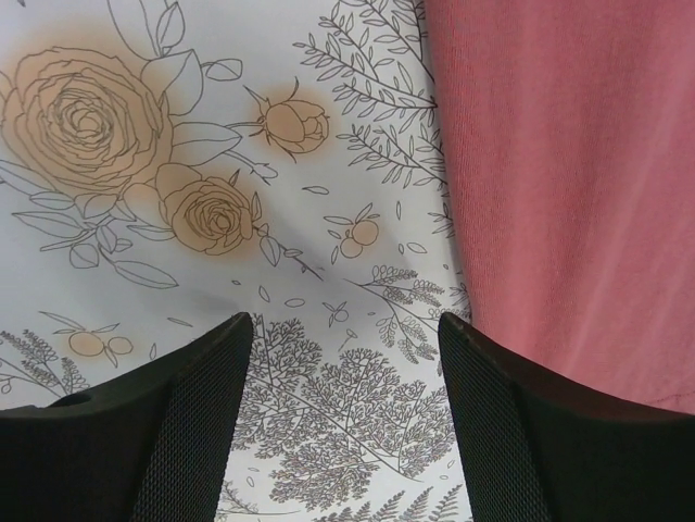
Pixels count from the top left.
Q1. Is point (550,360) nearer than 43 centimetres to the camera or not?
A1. yep

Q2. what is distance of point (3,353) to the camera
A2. approx. 14.5 centimetres

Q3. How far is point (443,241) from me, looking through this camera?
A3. approx. 16.1 centimetres

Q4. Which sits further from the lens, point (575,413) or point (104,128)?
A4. point (104,128)

